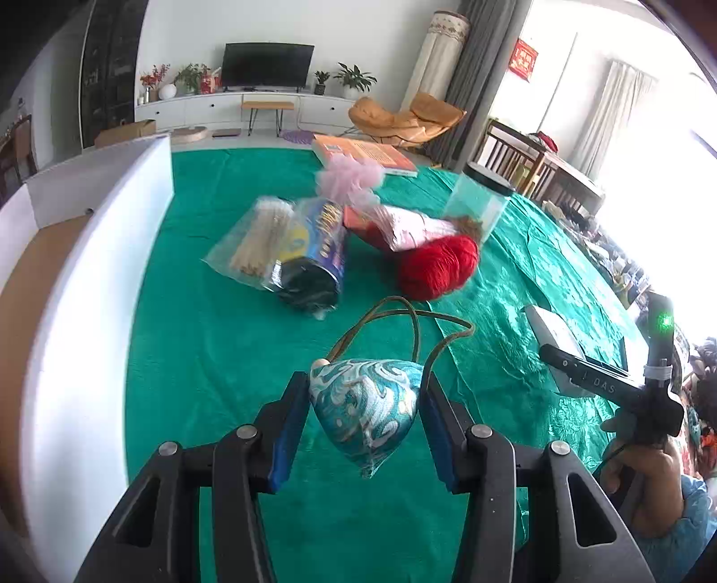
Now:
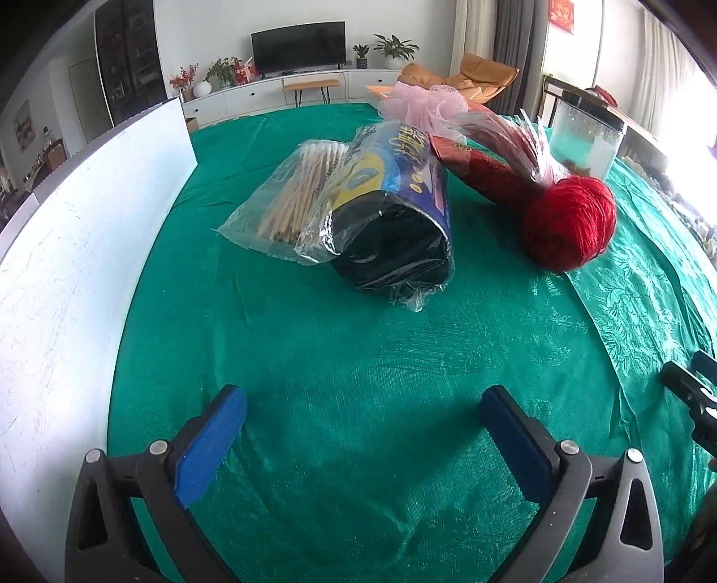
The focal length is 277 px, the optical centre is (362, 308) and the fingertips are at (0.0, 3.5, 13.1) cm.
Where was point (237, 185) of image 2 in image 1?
[209, 223]
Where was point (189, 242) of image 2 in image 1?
[178, 264]
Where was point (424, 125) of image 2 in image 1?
[346, 193]
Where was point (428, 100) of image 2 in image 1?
[353, 172]
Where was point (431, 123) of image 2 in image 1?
[352, 192]
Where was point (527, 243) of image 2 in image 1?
[399, 283]
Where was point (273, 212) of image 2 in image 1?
[239, 253]
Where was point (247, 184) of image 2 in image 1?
[218, 224]
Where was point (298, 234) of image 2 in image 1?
[255, 270]
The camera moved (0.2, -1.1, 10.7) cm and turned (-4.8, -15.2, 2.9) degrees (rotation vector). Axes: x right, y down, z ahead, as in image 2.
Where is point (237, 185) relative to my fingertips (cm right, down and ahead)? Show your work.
In image 1: (209, 223)
Lens distortion: too large to triangulate
Estimated depth ~ 22.0 cm
Right of the camera ~ -11.6 cm
Down from the camera ~ -11.4 cm
Offset = (right, down, depth) - fingertips = (-11.6, -11.4, 22.0) - (0.0, 3.5, 13.1) = (-11.6, -14.9, 8.9) cm
Between the fingers? no
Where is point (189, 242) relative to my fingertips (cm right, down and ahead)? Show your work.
In image 1: (178, 264)
Lens distortion: too large to triangulate
Estimated depth ~ 17.3 cm
Right of the camera ~ -12.9 cm
Down from the camera ~ -4.9 cm
Offset = (right, down, depth) - fingertips = (-12.9, -4.9, 17.3) - (0.0, 3.5, 13.1) = (-12.9, -8.4, 4.2) cm
Between the fingers? no
